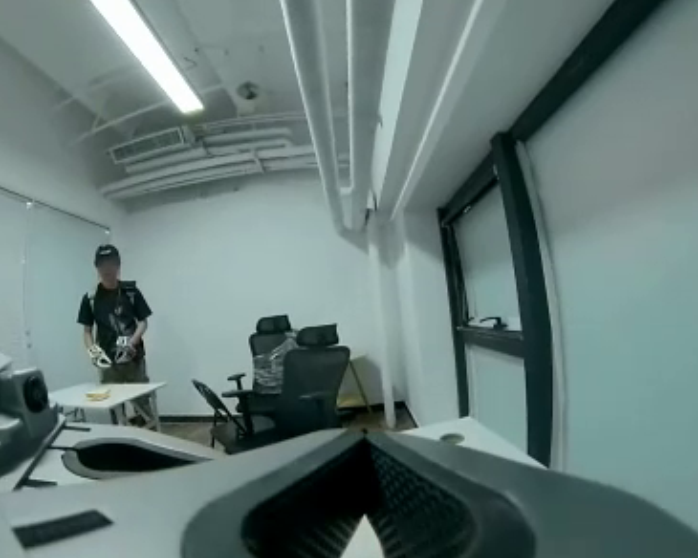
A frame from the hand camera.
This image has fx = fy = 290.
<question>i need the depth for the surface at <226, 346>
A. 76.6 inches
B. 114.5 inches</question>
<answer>B. 114.5 inches</answer>
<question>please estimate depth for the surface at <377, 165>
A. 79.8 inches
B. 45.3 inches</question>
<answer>A. 79.8 inches</answer>
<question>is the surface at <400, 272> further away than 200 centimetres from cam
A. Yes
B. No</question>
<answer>A. Yes</answer>
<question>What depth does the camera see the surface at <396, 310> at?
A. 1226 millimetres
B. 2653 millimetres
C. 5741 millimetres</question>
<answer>B. 2653 millimetres</answer>
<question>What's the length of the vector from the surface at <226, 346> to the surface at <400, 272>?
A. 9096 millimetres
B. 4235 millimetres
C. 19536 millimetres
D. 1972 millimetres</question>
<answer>D. 1972 millimetres</answer>
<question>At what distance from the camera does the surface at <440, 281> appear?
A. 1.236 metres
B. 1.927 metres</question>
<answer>B. 1.927 metres</answer>
